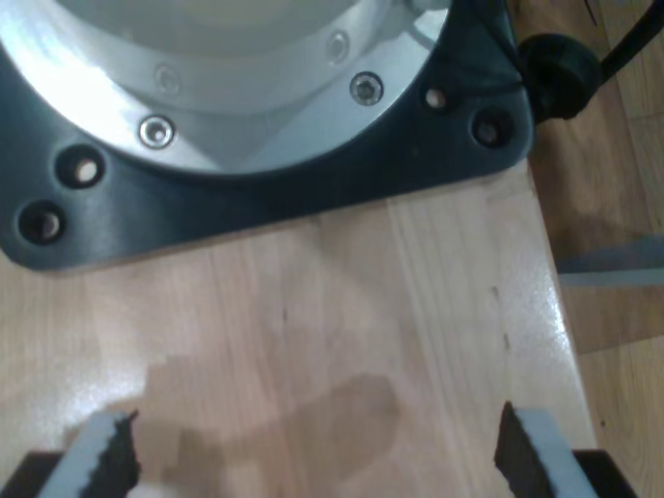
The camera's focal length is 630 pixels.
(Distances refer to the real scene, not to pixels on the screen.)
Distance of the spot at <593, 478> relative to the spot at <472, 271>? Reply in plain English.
approx 7.8 centimetres
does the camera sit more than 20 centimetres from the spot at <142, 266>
Nope.
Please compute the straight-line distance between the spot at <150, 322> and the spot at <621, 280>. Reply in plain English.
Close to 47.9 centimetres.
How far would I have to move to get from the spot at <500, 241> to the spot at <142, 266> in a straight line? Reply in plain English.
Estimated: 10.0 centimetres.
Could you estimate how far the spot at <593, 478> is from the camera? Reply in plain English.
11.0 centimetres.
